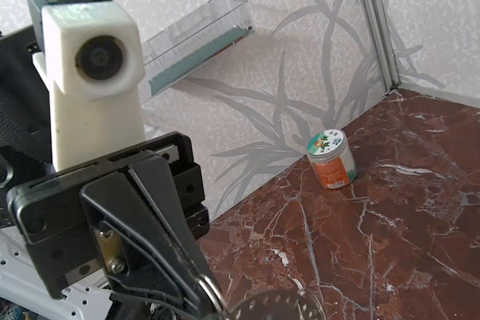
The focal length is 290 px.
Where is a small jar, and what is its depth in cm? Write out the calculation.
Position in the image: (328, 151)
Endpoints: (312, 166), (351, 152)
Apparent span = √((351 - 312)² + (166 - 152)²) = 41 px
Real span ≈ 7.8 cm
Depth = focal length · real span / apparent span = 290 · 7.8 / 41 = 55.2 cm
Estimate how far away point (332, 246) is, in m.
0.515
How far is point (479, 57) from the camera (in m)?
0.560
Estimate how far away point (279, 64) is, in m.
0.722
